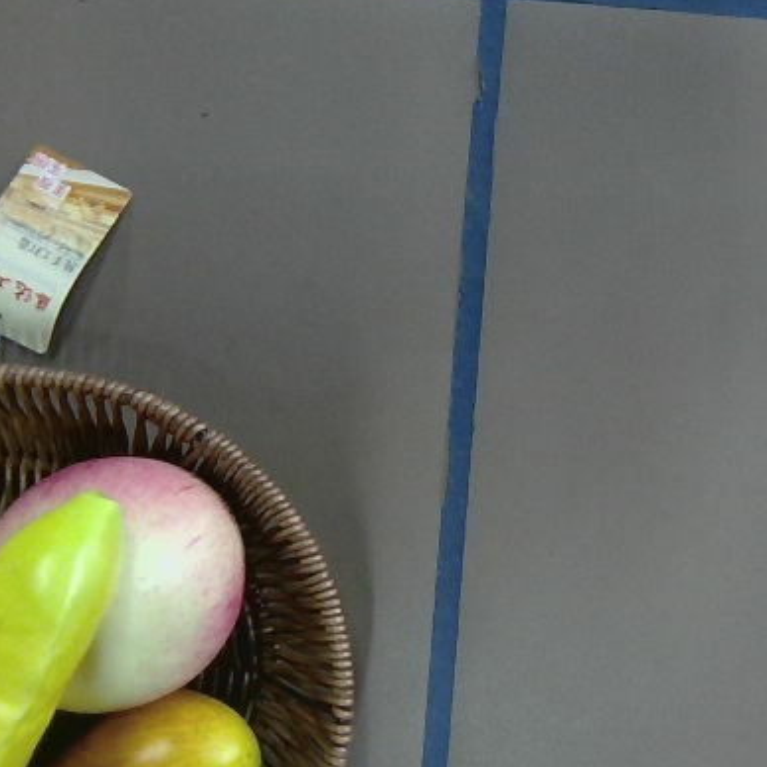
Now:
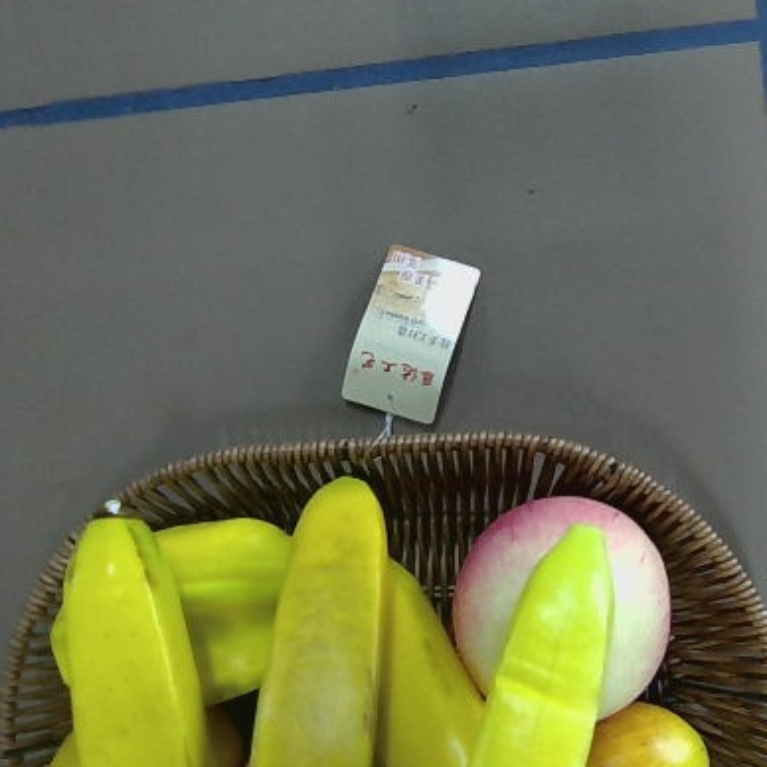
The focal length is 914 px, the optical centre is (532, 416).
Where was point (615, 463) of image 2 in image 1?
[204, 430]
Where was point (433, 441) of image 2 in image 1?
[2, 373]
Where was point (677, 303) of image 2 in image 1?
[342, 268]
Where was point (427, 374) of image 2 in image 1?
[43, 297]
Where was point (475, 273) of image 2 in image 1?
[125, 194]
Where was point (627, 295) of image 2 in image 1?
[290, 249]
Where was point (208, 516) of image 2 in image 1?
out of view
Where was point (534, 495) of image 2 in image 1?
[130, 450]
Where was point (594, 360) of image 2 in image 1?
[241, 314]
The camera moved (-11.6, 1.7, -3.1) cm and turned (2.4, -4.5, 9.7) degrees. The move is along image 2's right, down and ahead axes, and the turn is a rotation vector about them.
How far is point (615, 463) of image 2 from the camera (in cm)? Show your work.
Match in image 1: (204, 430)
Lens distortion: small
With the camera's turn undone = (204, 430) rotated by (-2.4, 4.5, -9.7) degrees = (292, 515)
Shift in x = 292 - 615 = -323 px
Pixels from centre = 292 - 532 = -240 px
Depth = (focal length * move right - pixels from centre * move ahead) / shift = (914 * (-11.6) - (-240) * (-3.1)) / (-323) = (-10602.4 - 744) / (-323) = -11346.4 / (-323) = 35.1 cm
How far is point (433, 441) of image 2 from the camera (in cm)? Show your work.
Match in image 1: (2, 373)
Lens distortion: small
With the camera's turn undone = (2, 373) rotated by (-2.4, 4.5, -9.7) degrees = (97, 493)
Shift in x = 97 - 433 = -336 px
Pixels from centre = 97 - 532 = -435 px
Depth = (focal length * move right - pixels from centre * move ahead) / shift = (914 * (-11.6) - (-435) * (-3.1)) / (-336) = (-10602.4 - 1348.5) / (-336) = -11950.9 / (-336) = 35.6 cm
